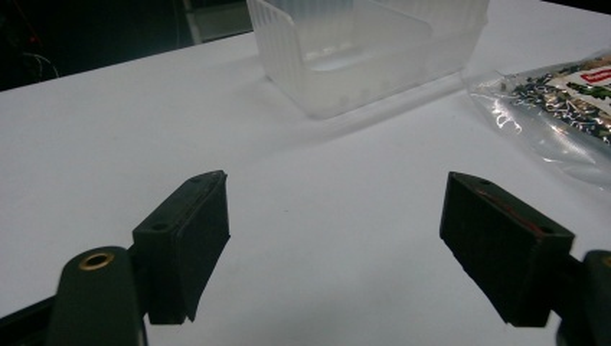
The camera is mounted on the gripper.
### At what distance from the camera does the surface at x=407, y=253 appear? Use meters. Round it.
I'd estimate 0.19 m.

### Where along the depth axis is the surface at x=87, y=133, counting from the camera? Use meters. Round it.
0.30 m from the camera.

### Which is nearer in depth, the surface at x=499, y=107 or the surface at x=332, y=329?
The surface at x=332, y=329 sits closer.

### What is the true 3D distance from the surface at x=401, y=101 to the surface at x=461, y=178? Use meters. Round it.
Around 0.24 m, point to point.

